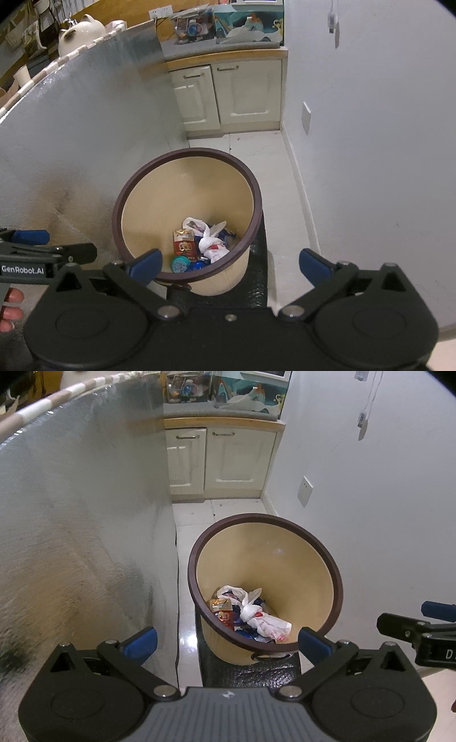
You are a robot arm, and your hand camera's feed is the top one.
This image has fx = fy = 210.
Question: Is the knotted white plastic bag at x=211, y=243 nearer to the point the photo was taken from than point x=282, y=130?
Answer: Yes.

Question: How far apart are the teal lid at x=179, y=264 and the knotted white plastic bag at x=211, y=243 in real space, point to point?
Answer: 9.6 centimeters.

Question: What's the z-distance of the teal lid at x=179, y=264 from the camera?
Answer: 48.2 centimeters.

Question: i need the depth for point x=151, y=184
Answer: 40.0 centimeters.

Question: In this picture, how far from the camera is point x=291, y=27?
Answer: 66.5 centimeters.

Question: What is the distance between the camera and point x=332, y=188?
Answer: 58.6 centimeters.

